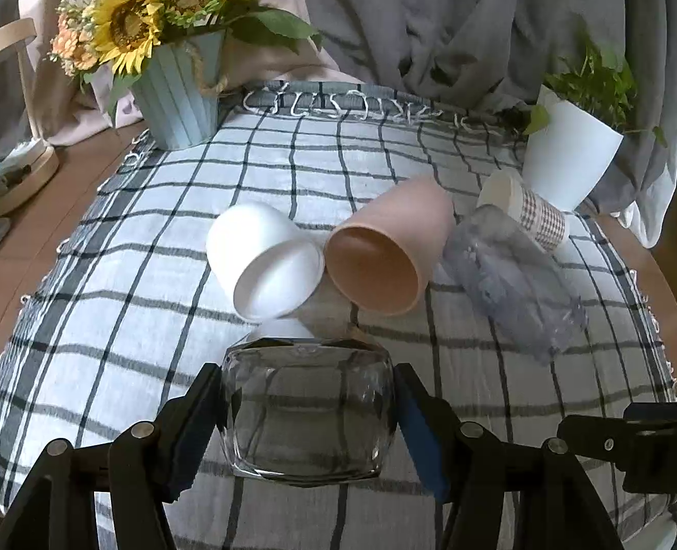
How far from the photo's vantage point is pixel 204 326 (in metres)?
0.207

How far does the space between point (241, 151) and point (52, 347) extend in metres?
0.310

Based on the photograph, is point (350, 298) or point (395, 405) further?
point (350, 298)

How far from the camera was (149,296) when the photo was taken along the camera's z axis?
8.52 inches

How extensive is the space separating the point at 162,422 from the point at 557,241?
34.6cm

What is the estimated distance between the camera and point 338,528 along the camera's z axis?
0.132m

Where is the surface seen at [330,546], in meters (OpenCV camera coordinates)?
(0.000, 0.147, 0.124)

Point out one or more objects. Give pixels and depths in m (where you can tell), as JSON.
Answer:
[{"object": "smoky glass cup", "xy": [308, 414]}, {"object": "white cup", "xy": [267, 262], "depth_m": 0.180}]

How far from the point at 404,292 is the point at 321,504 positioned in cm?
14.3

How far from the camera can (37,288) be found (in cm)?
20.7

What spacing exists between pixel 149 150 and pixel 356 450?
459 millimetres

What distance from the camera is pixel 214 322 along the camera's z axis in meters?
0.210

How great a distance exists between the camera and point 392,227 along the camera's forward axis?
0.186 meters

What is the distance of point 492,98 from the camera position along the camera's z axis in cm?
44.1

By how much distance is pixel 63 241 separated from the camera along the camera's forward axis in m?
0.250

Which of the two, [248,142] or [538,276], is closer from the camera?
[538,276]

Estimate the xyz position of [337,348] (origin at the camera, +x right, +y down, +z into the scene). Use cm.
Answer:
(0.0, 2.4, 10.1)

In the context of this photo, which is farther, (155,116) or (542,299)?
(155,116)
